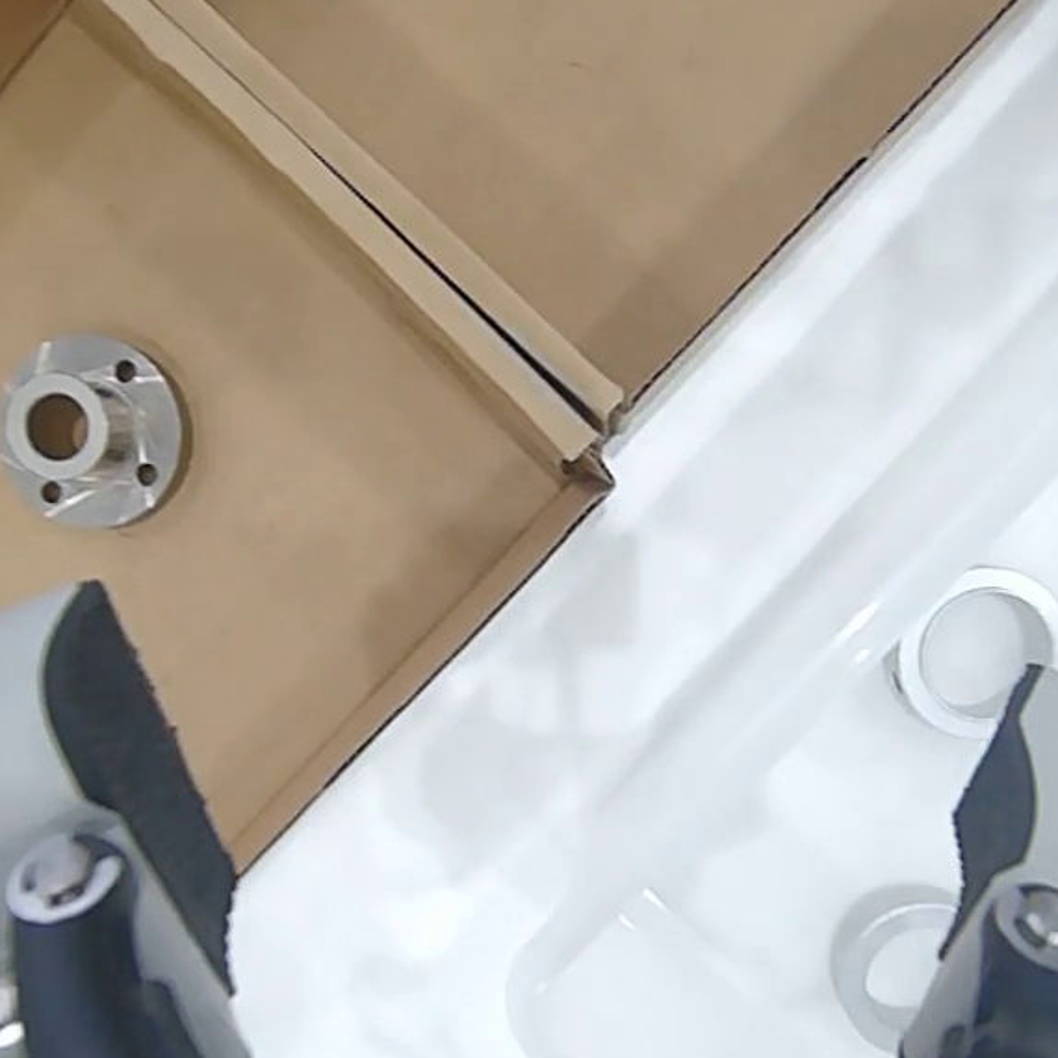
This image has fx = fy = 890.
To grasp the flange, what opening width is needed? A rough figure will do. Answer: 5 centimeters
